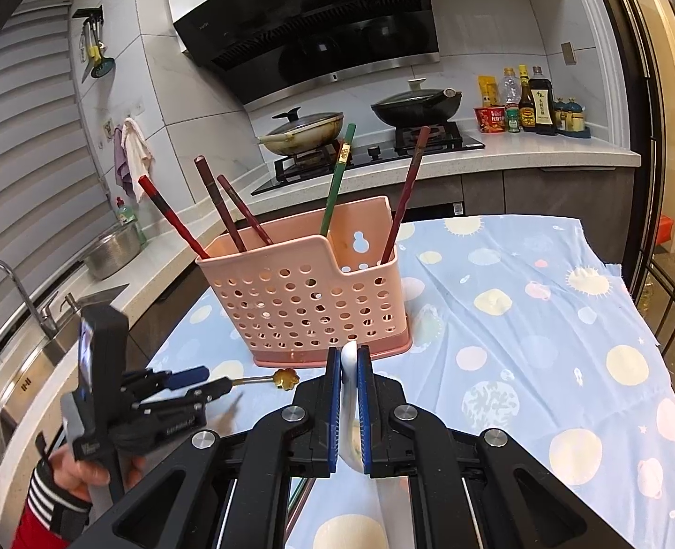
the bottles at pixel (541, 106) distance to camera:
28.0 inches
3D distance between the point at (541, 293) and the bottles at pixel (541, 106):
35.1 inches
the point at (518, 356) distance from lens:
9.0 inches
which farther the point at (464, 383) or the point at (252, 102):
the point at (252, 102)
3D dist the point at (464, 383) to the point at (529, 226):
12.4 inches
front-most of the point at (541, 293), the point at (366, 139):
the point at (541, 293)
